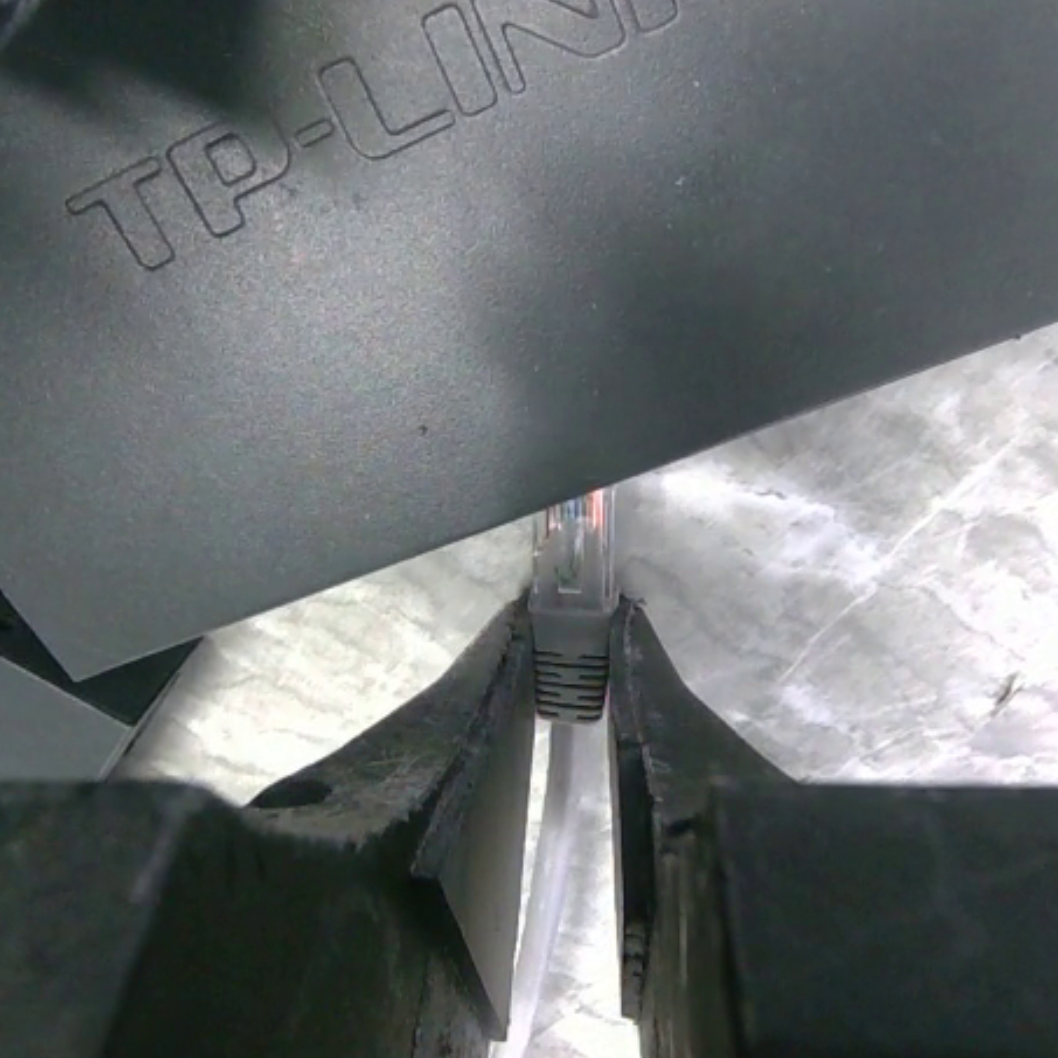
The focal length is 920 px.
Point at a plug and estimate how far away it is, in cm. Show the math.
Location: (571, 620)
Opposite edges: (529, 606), (615, 606)
Span in the image = 615 - 529 = 86 px
Physical span ≈ 1.3 cm
Depth = focal length * physical span / span in the image = 920 * 1.3 / 86 = 13.9 cm
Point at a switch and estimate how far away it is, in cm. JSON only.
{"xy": [540, 211], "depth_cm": 9.8}
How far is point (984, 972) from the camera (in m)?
0.030
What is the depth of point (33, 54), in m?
0.093
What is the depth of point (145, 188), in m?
0.099
